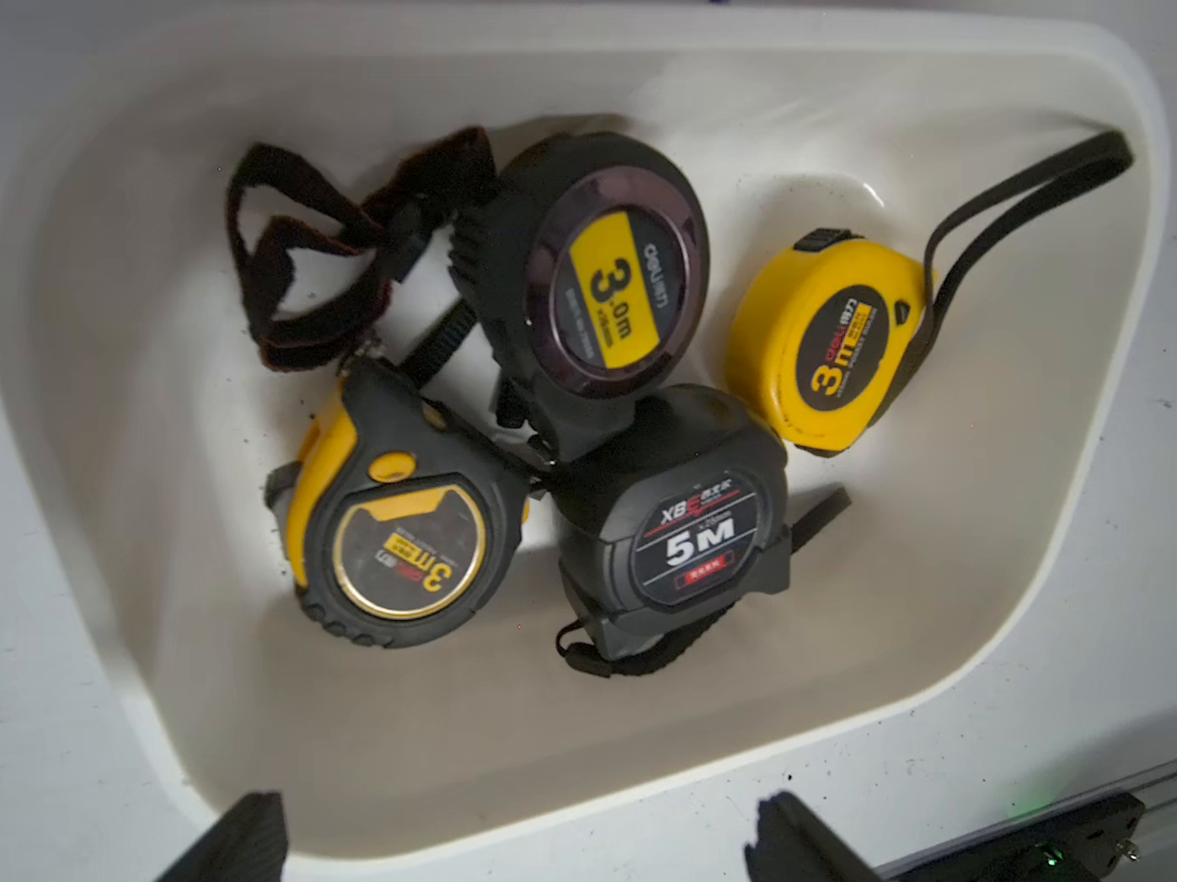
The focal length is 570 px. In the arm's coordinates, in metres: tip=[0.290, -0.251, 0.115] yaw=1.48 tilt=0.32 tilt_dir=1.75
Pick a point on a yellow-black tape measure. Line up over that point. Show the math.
Yellow-black tape measure: at (841, 313)
Where the gripper would land: (446, 599)
Gap right in the picture ~ 0.118 m
Gap up in the picture ~ 0.066 m
Picture right, in the arm's axes = (cos(yaw), sin(yaw)) = (cos(1.48), sin(1.48)) = (0.091, 0.996)
Picture up, in the arm's axes = (-sin(yaw), cos(yaw)) = (-0.996, 0.091)
Move = gap right * picture right + gap up * picture up = 0.118 * (0.091, 0.996) + 0.066 * (-0.996, 0.091) = (-0.055, 0.124) m
New position = tip + move = (0.290, -0.251) + (-0.055, 0.124) = (0.235, -0.127) m
Length of the move = sqrt((-0.055)**2 + 0.124**2) = 0.136 m
Lined up before the move (within 0.02 m)? 0.136 >= 0.02, so no
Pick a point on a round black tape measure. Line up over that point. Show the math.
Round black tape measure: at (397, 503)
Where the gripper would land: (446, 599)
Gap right in the picture ~ -0.011 m
Gap up in the picture ~ 0.027 m
Picture right, in the arm's axes = (cos(yaw), sin(yaw)) = (cos(1.48), sin(1.48)) = (0.091, 0.996)
Picture up, in the arm's axes = (-sin(yaw), cos(yaw)) = (-0.996, 0.091)
Move = gap right * picture right + gap up * picture up = -0.011 * (0.091, 0.996) + 0.027 * (-0.996, 0.091) = (-0.028, -0.008) m
New position = tip + move = (0.290, -0.251) + (-0.028, -0.008) = (0.262, -0.259) m
Length of the move = sqrt((-0.028)**2 + (-0.008)**2) = 0.029 m
Lined up before the move (within 0.02 m)? 0.029 >= 0.02, so no
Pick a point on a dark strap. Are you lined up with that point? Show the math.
Dark strap: at (1077, 170)
Where the gripper would land: (446, 599)
Gap right in the picture ~ 0.145 m
Gap up in the picture ~ 0.097 m
Picture right, in the arm's axes = (cos(yaw), sin(yaw)) = (cos(1.48), sin(1.48)) = (0.091, 0.996)
Picture up, in the arm's axes = (-sin(yaw), cos(yaw)) = (-0.996, 0.091)
Move = gap right * picture right + gap up * picture up = 0.145 * (0.091, 0.996) + 0.097 * (-0.996, 0.091) = (-0.083, 0.153) m
New position = tip + move = (0.290, -0.251) + (-0.083, 0.153) = (0.207, -0.098) m
Length of the move = sqrt((-0.083)**2 + 0.153**2) = 0.174 m
Lined up (within 0.02 m)? 0.174 >= 0.02, so no
